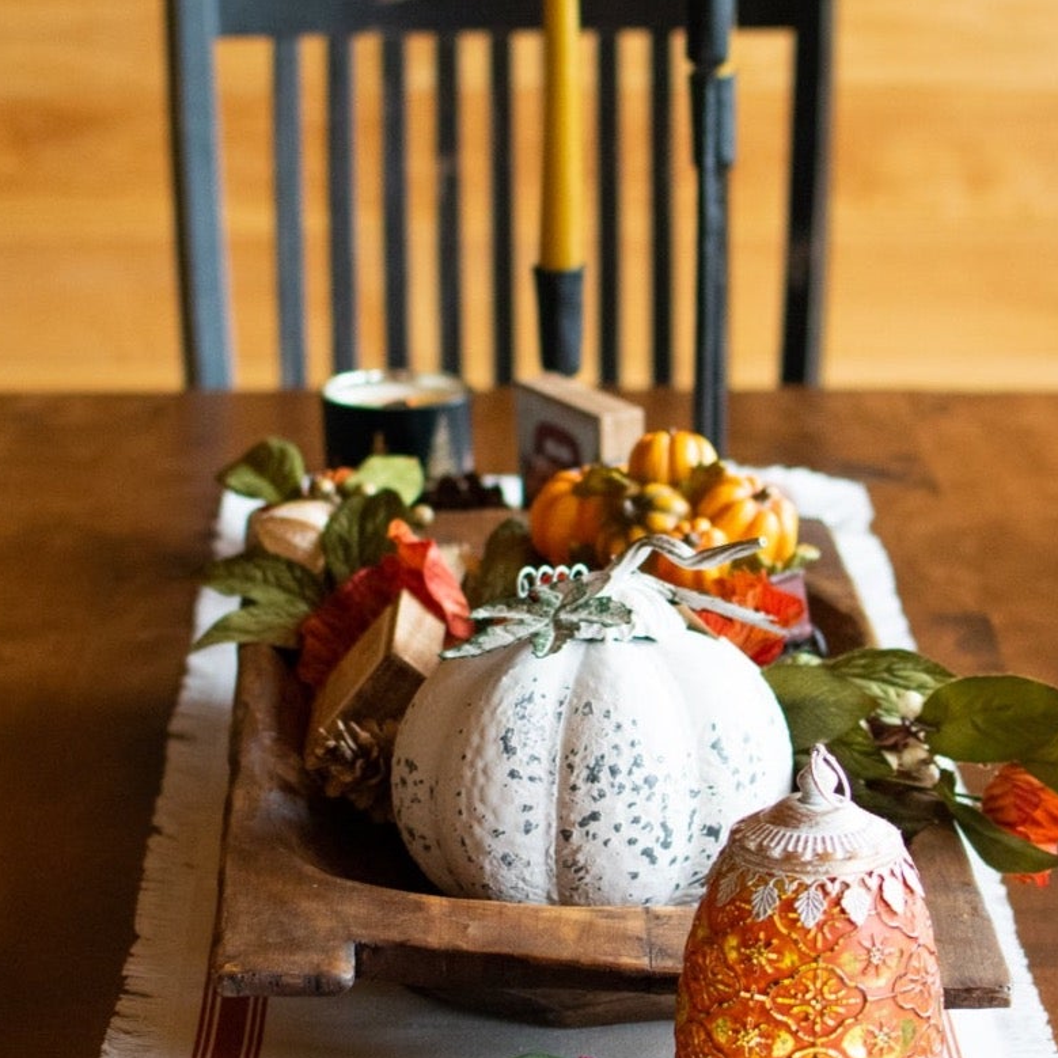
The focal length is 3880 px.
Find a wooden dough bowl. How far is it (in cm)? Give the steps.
Position in the image: (481, 948)
Endpoints: (226, 871), (983, 913)
Size in pixels = sqrt((983 - 226)^2 + (913 - 871)^2) = 758 px
Actual size: about 26.6 cm
Distance from the camera = focal length * actual size / size in pixels = 3880 * 26.6 / 758 = 136.2 cm
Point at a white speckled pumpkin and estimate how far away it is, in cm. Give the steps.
Position in the image: (590, 759)
Endpoints: (395, 811), (778, 712)
Size in pixels = sqrt((778 - 395)^2 + (811 - 712)^2) = 396 px
Actual size: about 14.0 cm
Distance from the camera = focal length * actual size / size in pixels = 3880 * 14.0 / 396 = 137.2 cm
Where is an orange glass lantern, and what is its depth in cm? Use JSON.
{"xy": [807, 1019], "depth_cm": 126.7}
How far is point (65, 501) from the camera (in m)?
2.07
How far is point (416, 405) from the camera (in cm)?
192.2
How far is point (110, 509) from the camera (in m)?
2.05
